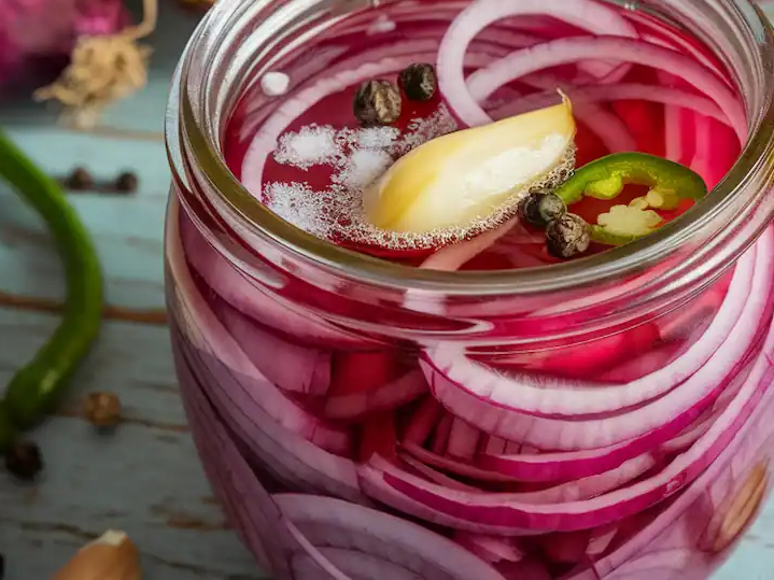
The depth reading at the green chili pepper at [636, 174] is 26.0 cm.
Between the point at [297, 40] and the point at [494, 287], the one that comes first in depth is the point at [494, 287].
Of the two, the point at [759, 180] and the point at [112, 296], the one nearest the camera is the point at [759, 180].
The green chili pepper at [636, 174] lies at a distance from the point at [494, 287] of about 3.7 cm.
